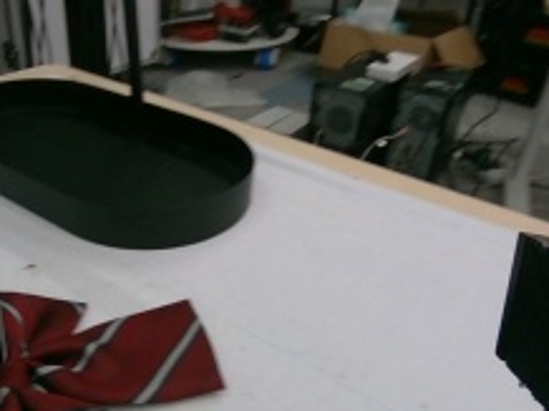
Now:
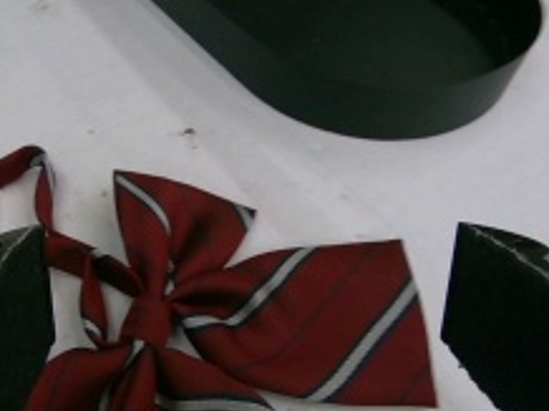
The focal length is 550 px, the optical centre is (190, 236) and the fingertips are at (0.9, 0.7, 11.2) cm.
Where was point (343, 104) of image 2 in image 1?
[137, 226]
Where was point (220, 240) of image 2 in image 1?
[60, 324]
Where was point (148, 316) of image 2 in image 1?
[11, 373]
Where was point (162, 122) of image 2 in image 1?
[9, 263]
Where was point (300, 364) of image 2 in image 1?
[126, 383]
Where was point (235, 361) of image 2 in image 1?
[78, 390]
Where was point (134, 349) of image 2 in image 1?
[1, 394]
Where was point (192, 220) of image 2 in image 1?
[38, 314]
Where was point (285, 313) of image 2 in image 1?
[114, 356]
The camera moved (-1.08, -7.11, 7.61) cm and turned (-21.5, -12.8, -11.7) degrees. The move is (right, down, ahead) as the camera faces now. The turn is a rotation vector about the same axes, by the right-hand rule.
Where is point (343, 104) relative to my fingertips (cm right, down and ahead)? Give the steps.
In image 1: (137, 226)
Lens distortion: small
Without the rotation = (137, 226) rotated by (21.5, 12.8, 11.7) degrees = (288, 9)
Parallax in y = 9 − 104 = -95 px
Pixels from centre = 9 − 236 = -227 px
Depth = (focal length × move down − pixels from centre × move ahead) / parallax = (550 × (-7.11) − (-227) × 7.61) / (-95) = (-3910.5 − (-1727.47)) / (-95) = -2183.03 / (-95) = 23.0 cm
Right of the camera = (x − centre x) × depth / focal length = (343 − 190) × 23.0 / 550 = 6.4 cm
Down from the camera = (y − centre y) × depth / focal length = (104 − 236) × 23.0 / 550 = -5.5 cm
From the fingertips = (right, down, depth) − fingertips = (6.4, -5.5, 23.0) − (0.9, 0.7, 11.2) = (5.5, -6.2, 11.8) cm
Is that point where the fingertips would close? no
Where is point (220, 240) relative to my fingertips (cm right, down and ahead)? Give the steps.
In image 1: (60, 324)
Lens distortion: small
Without the rotation = (60, 324) rotated by (21.5, 12.8, 11.7) degrees = (191, 100)
Parallax in y = 100 − 240 = -140 px
Pixels from centre = 100 − 236 = -136 px
Depth = (focal length × move down − pixels from centre × move ahead) / parallax = (550 × (-7.11) − (-136) × 7.61) / (-140) = (-3910.5 − (-1034.96)) / (-140) = -2875.54 / (-140) = 20.5 cm
Right of the camera = (x − centre x) × depth / focal length = (220 − 190) × 20.5 / 550 = 1.1 cm
Down from the camera = (y − centre y) × depth / focal length = (240 − 236) × 20.5 / 550 = 0.1 cm
From the fingertips = (right, down, depth) − fingertips = (1.1, 0.1, 20.5) − (0.9, 0.7, 11.2) = (0.2, -0.6, 9.3) cm
Is that point where the fingertips would close? no
